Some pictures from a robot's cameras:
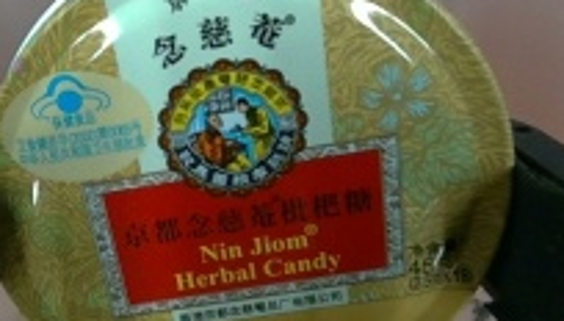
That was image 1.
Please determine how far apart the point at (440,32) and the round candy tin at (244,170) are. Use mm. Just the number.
27
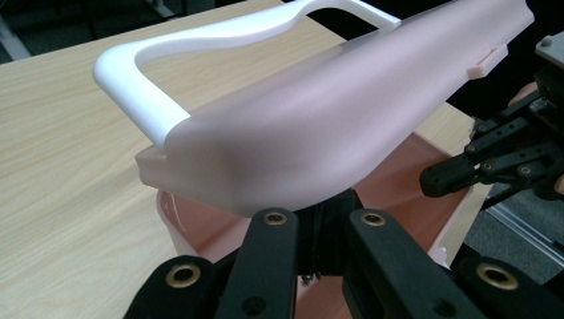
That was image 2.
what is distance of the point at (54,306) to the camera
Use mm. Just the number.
243
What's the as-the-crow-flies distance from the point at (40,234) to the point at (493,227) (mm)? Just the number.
1429
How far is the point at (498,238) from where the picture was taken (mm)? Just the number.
1137
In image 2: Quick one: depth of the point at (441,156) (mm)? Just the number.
259
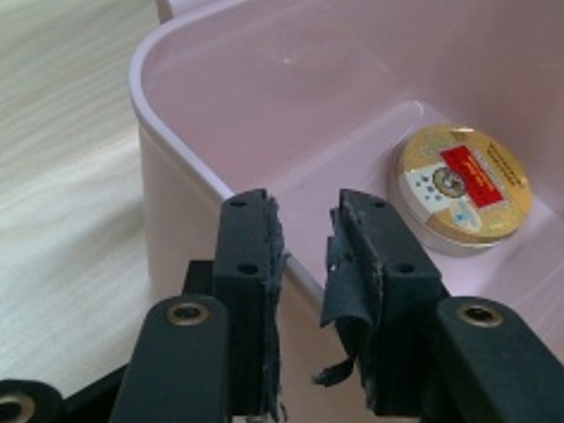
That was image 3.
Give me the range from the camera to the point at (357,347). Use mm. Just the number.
84
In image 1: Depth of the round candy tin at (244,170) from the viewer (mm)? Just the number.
70
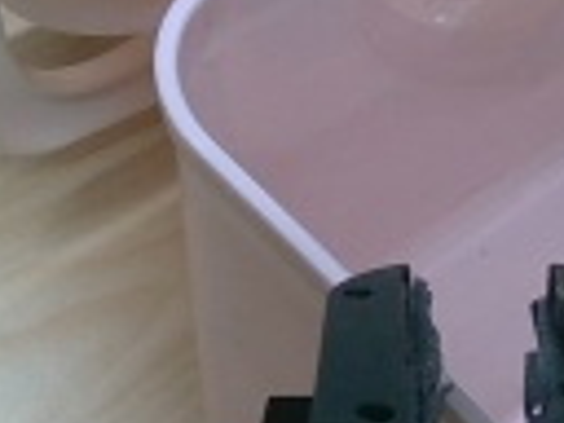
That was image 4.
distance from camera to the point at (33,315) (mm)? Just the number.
253
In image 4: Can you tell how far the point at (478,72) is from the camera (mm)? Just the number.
216
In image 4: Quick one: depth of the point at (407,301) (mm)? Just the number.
94
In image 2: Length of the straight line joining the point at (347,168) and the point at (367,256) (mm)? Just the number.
28
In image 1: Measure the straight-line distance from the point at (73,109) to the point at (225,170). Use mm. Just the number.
19
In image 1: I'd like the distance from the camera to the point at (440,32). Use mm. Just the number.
70
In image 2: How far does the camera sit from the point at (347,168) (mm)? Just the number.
83
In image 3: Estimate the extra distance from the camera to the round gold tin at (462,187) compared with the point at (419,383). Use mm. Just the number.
184
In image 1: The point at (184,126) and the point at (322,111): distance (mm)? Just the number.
16
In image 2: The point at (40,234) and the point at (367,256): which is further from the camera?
point at (40,234)
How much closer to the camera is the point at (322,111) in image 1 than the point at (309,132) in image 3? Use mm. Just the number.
190
